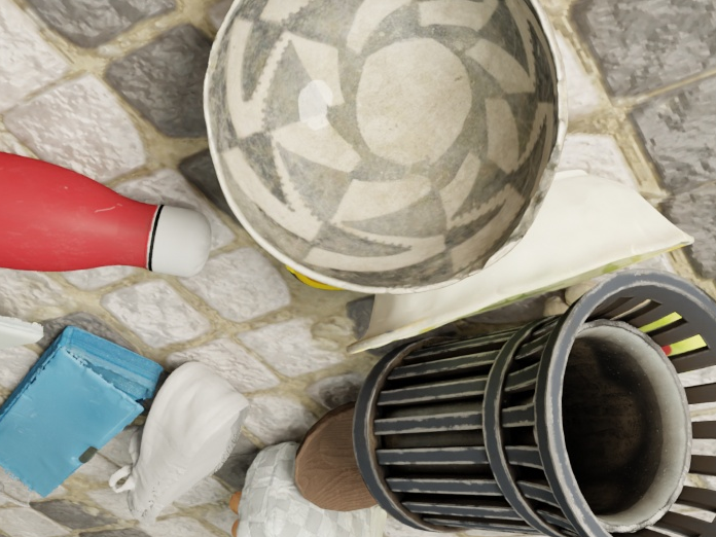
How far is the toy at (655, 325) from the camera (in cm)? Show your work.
Endpoints: (557, 296), (705, 346)
Actual size ≈ 10.8 cm
Apparent size = √((705 - 557)² + (346 - 296)²) = 156 px
Focal length ≈ 940 px
Distance from the camera = focal length · actual size / apparent size = 940 · 10.8 / 156 = 65.1 cm
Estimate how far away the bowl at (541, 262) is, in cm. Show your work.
Endpoints: (347, 350), (686, 231)
Actual size ≈ 20.6 cm
Apparent size = √((686 - 347)² + (350 - 231)²) = 359 px
Distance from the camera = focal length · actual size / apparent size = 940 · 20.6 / 359 = 53.9 cm
